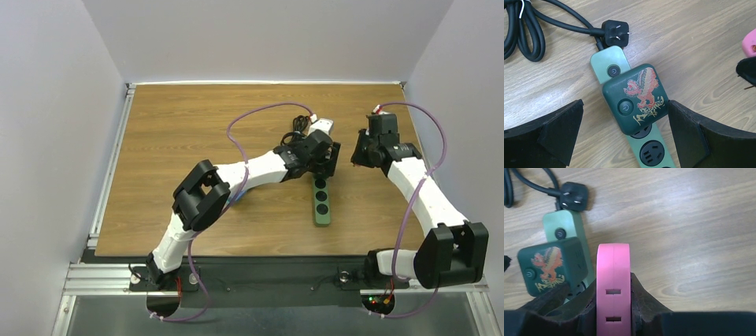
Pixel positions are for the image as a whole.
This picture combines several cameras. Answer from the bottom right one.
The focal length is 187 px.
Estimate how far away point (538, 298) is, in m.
0.16
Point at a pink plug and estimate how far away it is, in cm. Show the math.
Position in the image: (613, 303)
Opposite edges: (596, 304), (630, 303)
Apparent size = sqrt((630 - 596)**2 + (304 - 303)**2) = 34 px
Actual size ~ 1.7 cm
Depth = focal length * actual size / apparent size = 187 * 1.7 / 34 = 9.3 cm
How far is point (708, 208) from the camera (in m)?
0.25
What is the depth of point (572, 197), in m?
0.25
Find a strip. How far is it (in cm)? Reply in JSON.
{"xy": [564, 223], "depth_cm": 24.9}
